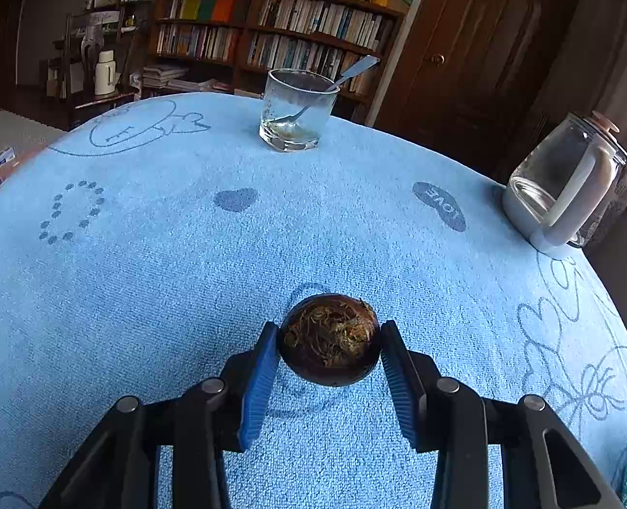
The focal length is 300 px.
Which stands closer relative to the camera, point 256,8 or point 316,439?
point 316,439

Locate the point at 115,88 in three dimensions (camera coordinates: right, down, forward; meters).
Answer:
(-1.169, -0.951, 1.239)

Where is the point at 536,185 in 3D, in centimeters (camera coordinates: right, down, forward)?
(33.0, -10.3, 34.2)

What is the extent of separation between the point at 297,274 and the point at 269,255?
22 mm

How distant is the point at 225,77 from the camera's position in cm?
159.2

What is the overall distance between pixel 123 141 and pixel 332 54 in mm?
1505

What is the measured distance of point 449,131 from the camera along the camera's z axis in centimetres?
153.6

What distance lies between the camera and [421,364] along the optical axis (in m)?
0.085

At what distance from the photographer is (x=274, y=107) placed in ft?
0.902

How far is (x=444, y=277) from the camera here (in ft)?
0.705

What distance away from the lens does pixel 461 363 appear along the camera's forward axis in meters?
0.166

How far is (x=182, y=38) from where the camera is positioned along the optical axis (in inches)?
57.46

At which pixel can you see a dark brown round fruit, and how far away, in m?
(329, 347), 0.107 m

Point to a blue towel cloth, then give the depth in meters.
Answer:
[140,248], 0.162 meters

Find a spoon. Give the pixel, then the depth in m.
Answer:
(357, 69), 0.223 m

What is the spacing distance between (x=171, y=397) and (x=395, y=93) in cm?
181.1

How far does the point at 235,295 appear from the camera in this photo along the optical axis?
0.533 ft

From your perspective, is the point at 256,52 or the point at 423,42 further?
the point at 256,52

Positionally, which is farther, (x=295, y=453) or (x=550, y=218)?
(x=550, y=218)

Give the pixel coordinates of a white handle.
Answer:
(591, 196)

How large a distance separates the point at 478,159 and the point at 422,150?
148.4 cm
